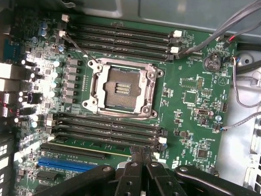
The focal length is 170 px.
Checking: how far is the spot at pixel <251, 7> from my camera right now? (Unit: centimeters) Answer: 13.2 cm
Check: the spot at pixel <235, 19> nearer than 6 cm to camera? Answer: No
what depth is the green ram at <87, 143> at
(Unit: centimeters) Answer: 21.8 cm
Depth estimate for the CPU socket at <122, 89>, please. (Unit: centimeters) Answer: 22.5 cm
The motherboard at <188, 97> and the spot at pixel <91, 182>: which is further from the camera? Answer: The motherboard at <188, 97>
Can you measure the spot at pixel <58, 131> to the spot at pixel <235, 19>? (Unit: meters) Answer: 0.232 m
